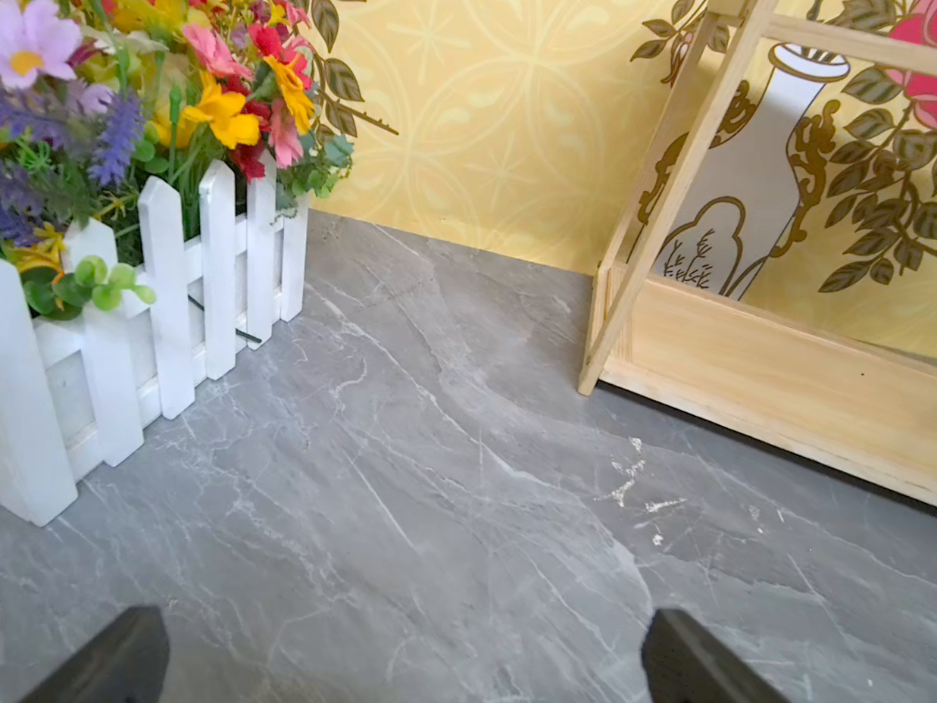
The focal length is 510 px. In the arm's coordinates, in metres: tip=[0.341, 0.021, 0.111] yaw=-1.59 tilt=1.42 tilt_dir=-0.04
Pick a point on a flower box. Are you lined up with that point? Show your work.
Flower box: at (45, 402)
Where the gripper would land if it went straight down: below the picture
Gap right in the picture ≈ -0.125 m
Gap up in the picture ≈ 0.096 m
Picture right, in the arm's axes = (cos(yaw), sin(yaw)) = (cos(-1.59), sin(-1.59)) = (-0.019, -1.000)
Picture up, in the arm's axes = (-sin(yaw), cos(yaw)) = (1.000, -0.019)
Move = gap right × picture right + gap up × picture up = -0.125 × (-0.019, -1.000) + 0.096 × (1.000, -0.019) = (0.098, 0.123) m
New position = tip + move = (0.341, 0.021) + (0.098, 0.123) = (0.439, 0.144) m
Length of the move = √(0.098² + 0.123²) = 0.157 m
Lined up (within 0.02 m)? 0.157 ≥ 0.02, so no
